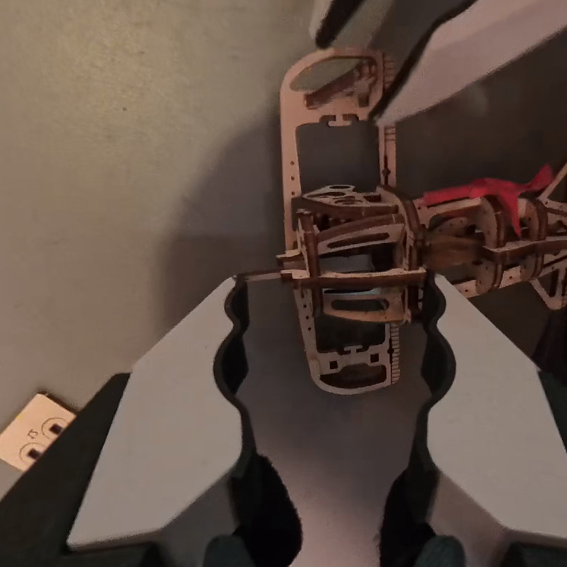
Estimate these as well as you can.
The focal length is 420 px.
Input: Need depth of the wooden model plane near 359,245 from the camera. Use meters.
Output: Somewhere near 0.129 m.
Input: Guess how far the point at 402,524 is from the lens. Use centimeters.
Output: I'd estimate 18.6 cm.
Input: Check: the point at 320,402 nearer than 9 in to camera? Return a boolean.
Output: true
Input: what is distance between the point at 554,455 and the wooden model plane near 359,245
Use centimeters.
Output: That's roughly 8.0 cm.
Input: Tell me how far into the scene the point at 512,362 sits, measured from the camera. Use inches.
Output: About 3.4 in.
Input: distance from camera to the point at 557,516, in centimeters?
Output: About 5.5 cm.
